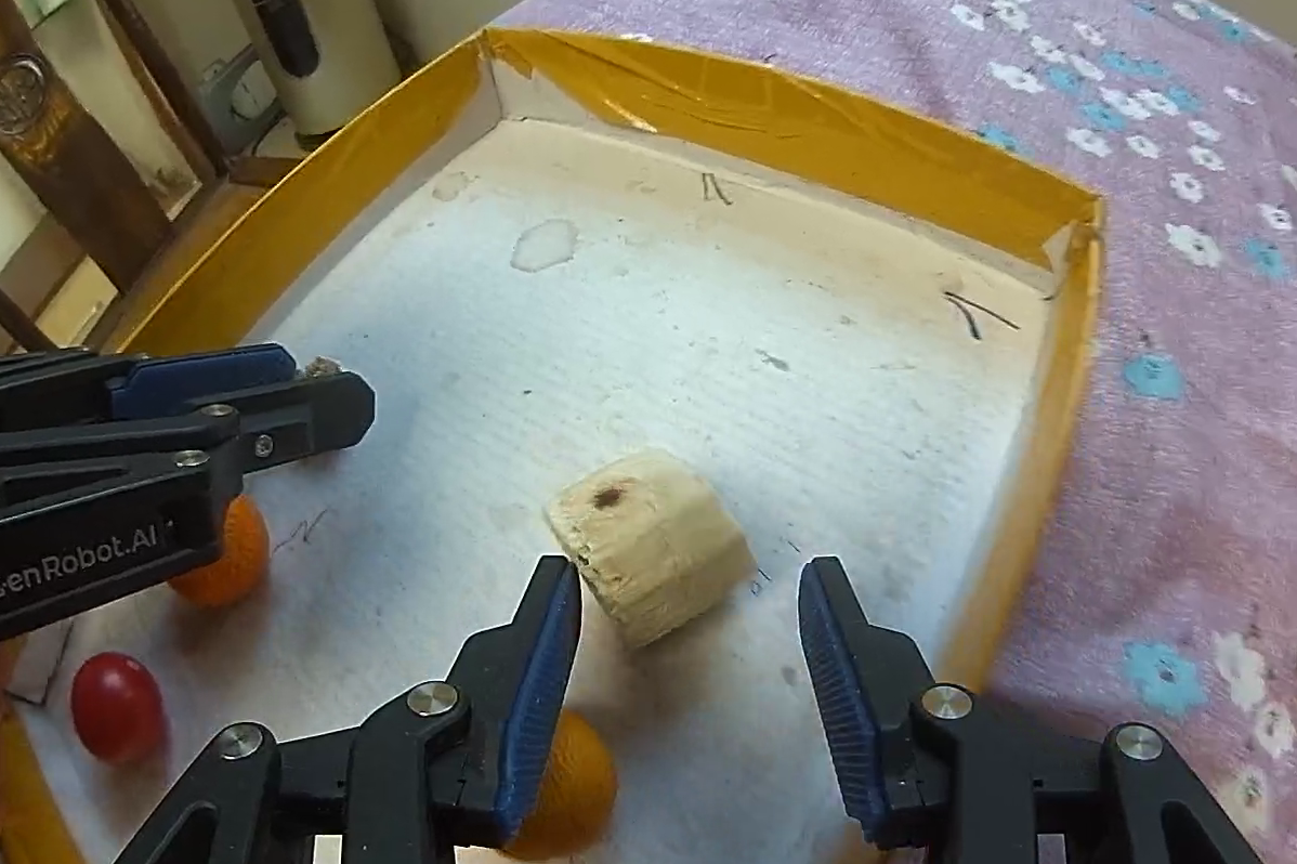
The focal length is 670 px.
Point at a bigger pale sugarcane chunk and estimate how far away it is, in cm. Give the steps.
Location: (649, 537)
Edge pixels: (604, 468), (700, 613)
Apparent size = sqrt((700 - 604)**2 + (613 - 468)**2) = 174 px
Physical size ~ 3.3 cm
Distance from the camera = focal length * physical size / apparent size = 670 * 3.3 / 174 = 12.7 cm
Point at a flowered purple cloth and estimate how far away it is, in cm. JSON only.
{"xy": [1250, 415], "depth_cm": 15.1}
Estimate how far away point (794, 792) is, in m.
0.119
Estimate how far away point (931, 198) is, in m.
0.183
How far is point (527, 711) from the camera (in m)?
0.081
